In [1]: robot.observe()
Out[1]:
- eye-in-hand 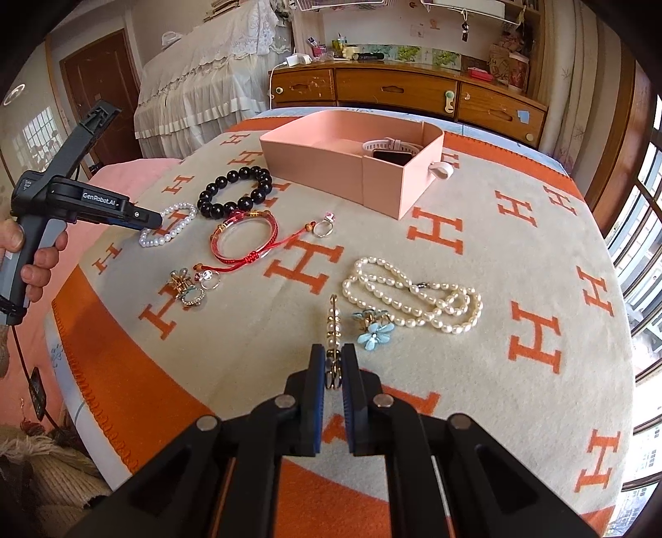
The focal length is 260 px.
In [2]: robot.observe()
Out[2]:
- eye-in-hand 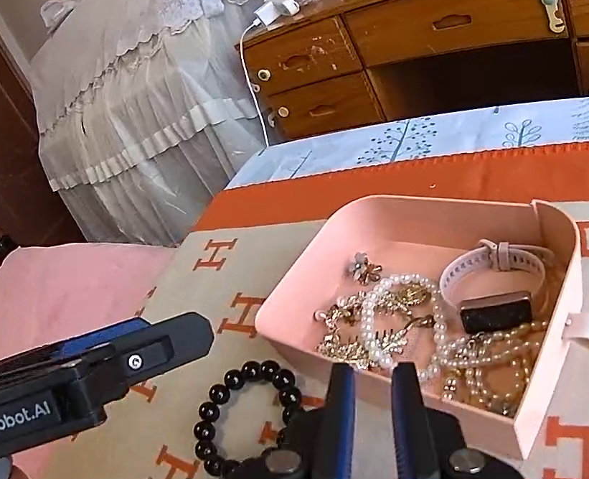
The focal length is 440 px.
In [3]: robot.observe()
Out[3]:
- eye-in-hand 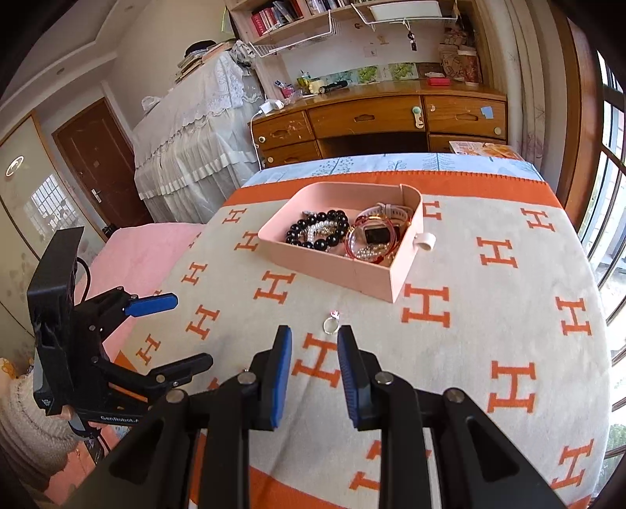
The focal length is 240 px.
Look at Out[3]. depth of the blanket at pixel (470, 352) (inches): 6.3
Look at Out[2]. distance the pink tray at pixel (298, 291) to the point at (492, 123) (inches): 10.3
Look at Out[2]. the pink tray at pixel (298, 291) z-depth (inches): 11.8
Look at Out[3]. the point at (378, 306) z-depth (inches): 8.9
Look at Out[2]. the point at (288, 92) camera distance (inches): 46.1
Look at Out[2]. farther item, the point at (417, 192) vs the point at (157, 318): point at (157, 318)
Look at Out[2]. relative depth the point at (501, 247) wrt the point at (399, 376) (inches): 5.5
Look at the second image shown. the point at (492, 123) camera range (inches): 15.5
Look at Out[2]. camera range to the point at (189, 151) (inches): 55.5
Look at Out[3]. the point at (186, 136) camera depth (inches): 46.5
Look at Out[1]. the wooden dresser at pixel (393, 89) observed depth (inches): 28.9
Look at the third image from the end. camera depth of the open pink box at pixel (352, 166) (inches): 7.5
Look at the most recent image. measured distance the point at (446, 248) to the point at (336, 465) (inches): 9.5
